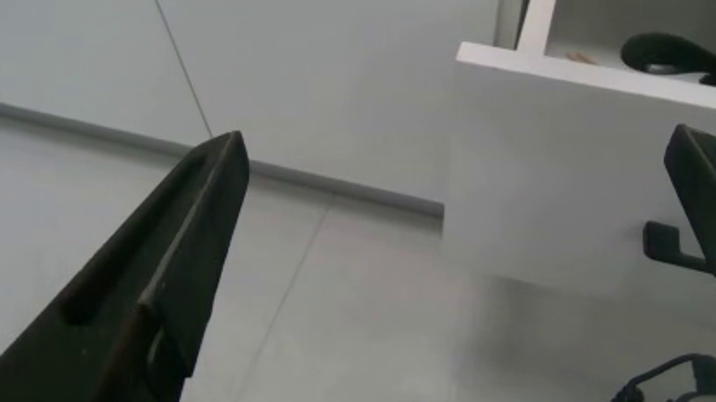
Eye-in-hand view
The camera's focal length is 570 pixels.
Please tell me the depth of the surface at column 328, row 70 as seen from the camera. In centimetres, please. around 66.3 centimetres
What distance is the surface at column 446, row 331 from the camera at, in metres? around 0.785 metres
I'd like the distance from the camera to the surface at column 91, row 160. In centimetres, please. around 101.6 centimetres
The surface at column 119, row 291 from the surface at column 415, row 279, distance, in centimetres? around 76.1 centimetres
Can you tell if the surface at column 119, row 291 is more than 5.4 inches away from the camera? no
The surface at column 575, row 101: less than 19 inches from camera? yes
